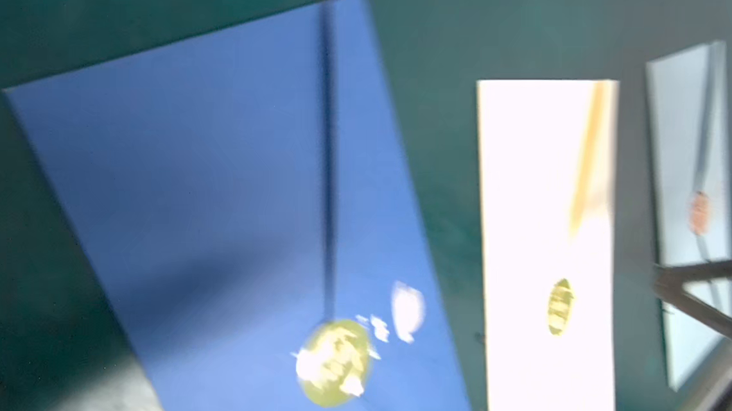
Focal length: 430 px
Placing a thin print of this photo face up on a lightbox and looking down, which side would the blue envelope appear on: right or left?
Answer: left
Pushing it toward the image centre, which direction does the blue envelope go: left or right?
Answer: right
